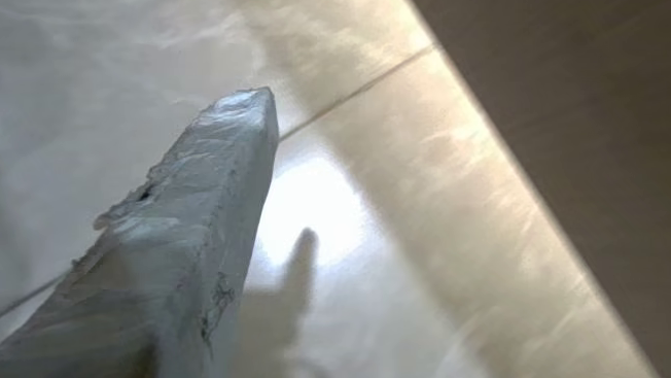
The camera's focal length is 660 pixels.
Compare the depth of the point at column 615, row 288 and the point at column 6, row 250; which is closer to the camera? The point at column 615, row 288
